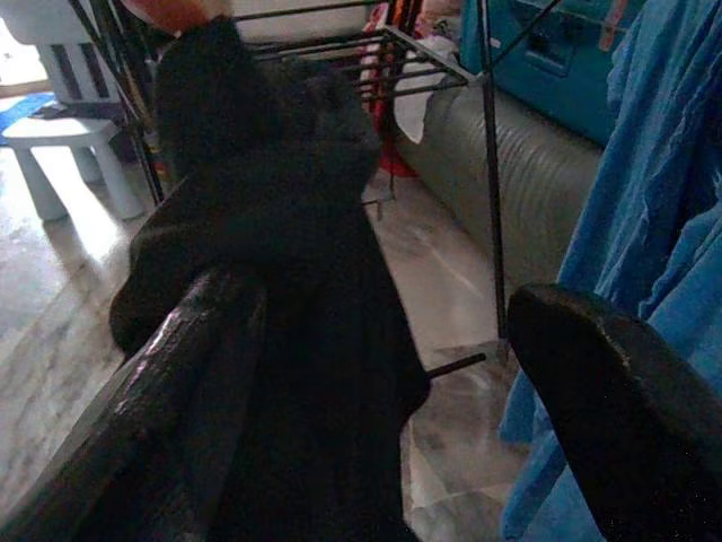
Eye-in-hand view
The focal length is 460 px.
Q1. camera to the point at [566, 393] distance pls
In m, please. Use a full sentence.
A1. In camera coordinates, the point at [566, 393] has a depth of 0.081 meters.

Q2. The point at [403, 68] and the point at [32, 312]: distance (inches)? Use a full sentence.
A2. Going straight from the point at [403, 68] to the point at [32, 312] covers 39.3 inches.

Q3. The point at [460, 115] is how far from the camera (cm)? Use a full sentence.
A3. The point at [460, 115] is at a depth of 99.1 centimeters.

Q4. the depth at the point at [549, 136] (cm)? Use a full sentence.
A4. The range from the camera to the point at [549, 136] is 75.0 centimeters.

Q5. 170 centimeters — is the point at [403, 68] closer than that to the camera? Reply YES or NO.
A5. YES

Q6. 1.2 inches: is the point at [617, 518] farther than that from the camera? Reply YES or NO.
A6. YES

